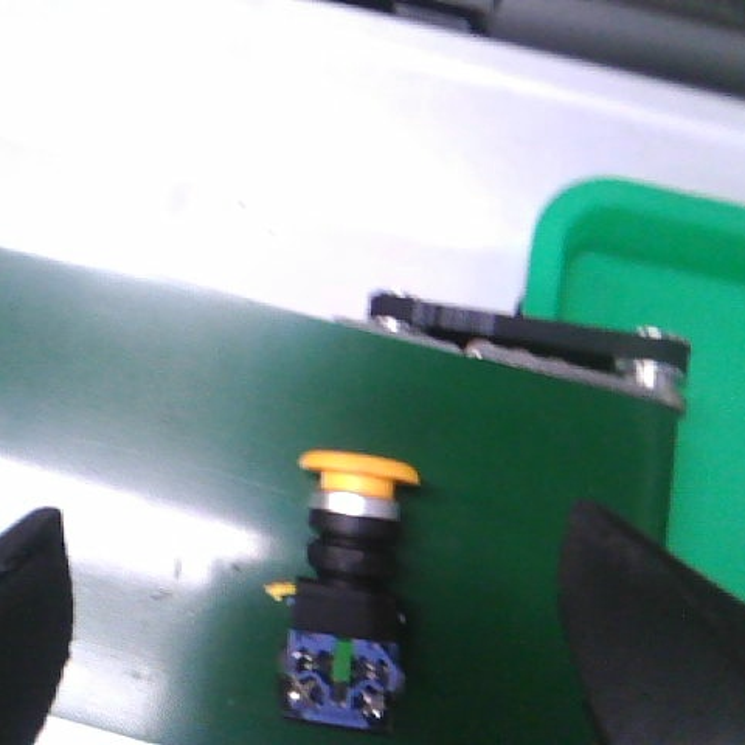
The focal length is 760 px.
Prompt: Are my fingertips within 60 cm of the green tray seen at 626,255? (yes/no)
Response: Yes

